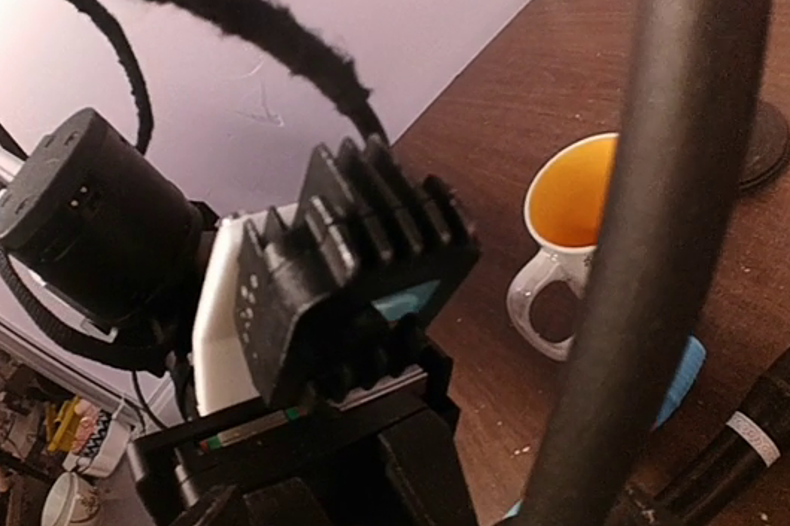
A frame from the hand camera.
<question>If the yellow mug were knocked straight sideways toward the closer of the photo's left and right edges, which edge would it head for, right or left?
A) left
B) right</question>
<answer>B) right</answer>
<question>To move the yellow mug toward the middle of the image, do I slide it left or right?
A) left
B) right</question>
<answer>A) left</answer>
